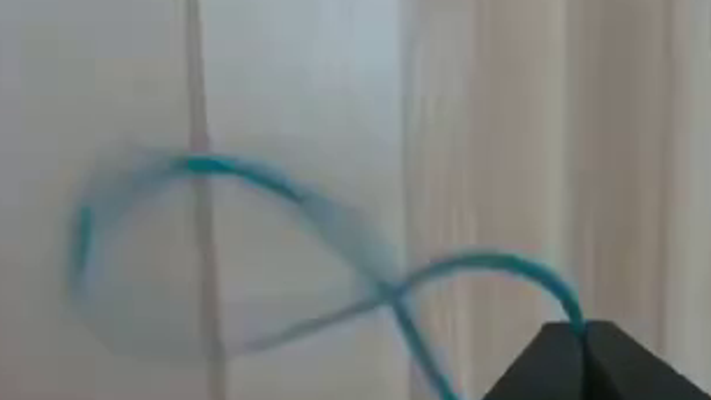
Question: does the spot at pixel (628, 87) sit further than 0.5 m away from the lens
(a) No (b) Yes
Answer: a

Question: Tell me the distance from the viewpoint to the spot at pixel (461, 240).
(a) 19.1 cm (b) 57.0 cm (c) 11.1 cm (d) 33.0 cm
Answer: a

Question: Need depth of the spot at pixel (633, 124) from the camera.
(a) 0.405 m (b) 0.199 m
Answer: b

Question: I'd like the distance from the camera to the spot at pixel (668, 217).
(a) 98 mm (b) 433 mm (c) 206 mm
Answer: c

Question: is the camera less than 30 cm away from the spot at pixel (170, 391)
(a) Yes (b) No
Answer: a

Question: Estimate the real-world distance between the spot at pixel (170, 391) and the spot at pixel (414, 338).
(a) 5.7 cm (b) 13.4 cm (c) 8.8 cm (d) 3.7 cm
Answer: a

